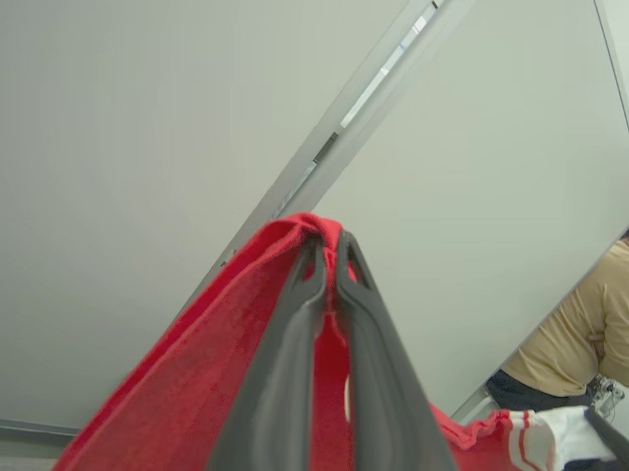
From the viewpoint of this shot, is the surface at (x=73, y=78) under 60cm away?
Yes

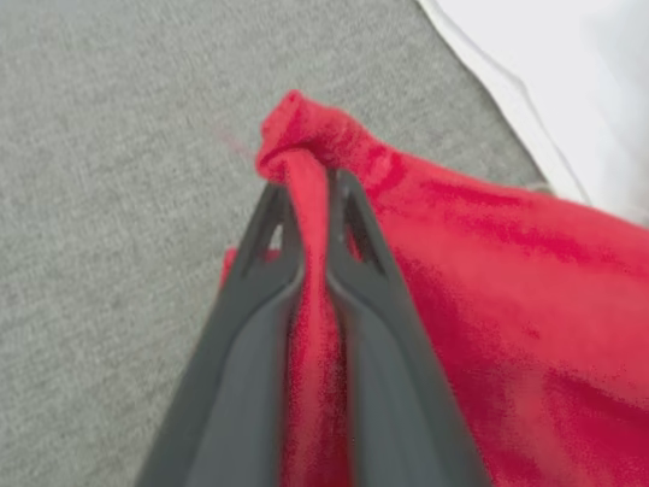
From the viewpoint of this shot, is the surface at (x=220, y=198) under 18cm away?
Yes

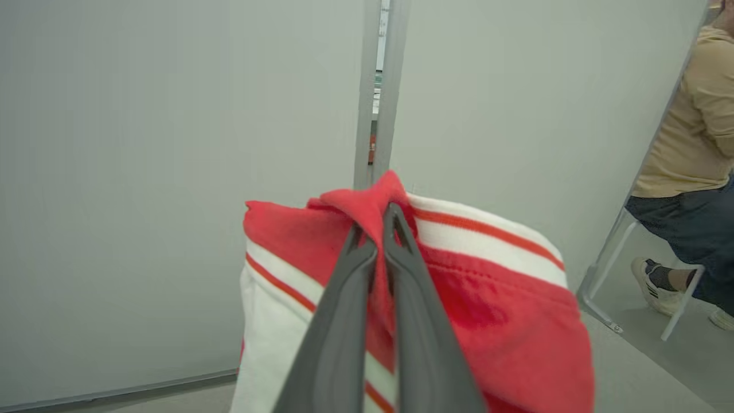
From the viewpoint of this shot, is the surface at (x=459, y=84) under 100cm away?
Yes

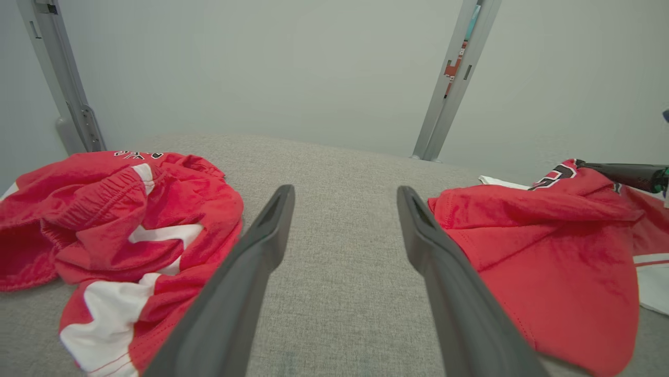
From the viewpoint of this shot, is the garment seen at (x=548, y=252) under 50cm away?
Yes

